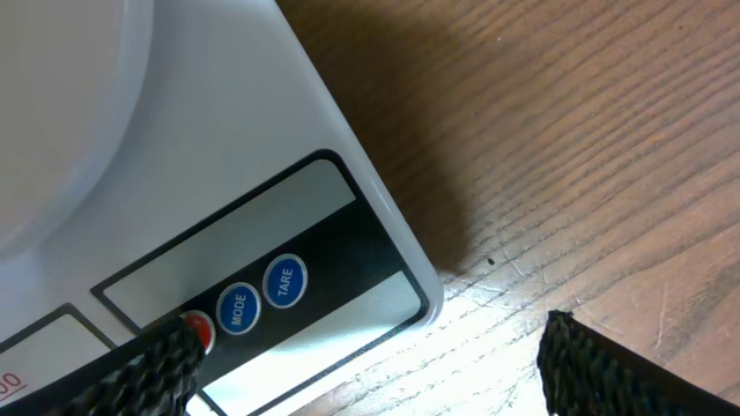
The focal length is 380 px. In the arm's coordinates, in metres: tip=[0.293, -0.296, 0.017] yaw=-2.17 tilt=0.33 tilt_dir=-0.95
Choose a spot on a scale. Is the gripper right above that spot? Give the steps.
Scale: at (199, 208)
Spot straight below the gripper: (365, 325)
Error right in the picture ≈ -0.040 m
Error up in the picture ≈ 0.034 m
Picture right, in the arm's axes = (cos(yaw), sin(yaw)) = (cos(-2.17), sin(-2.17)) = (-0.564, -0.826)
Picture up, in the arm's axes = (-sin(yaw), cos(yaw)) = (0.826, -0.564)
Move = error right * picture right + error up * picture up = -0.040 * (-0.564, -0.826) + 0.034 * (0.826, -0.564) = (0.051, 0.014) m
New position = tip + move = (0.293, -0.296) + (0.051, 0.014) = (0.344, -0.282) m
Distance to move = sqrt(0.051^2 + 0.014^2) = 0.053 m
Lined up (within 0.02 m)? 0.053 >= 0.02, so no
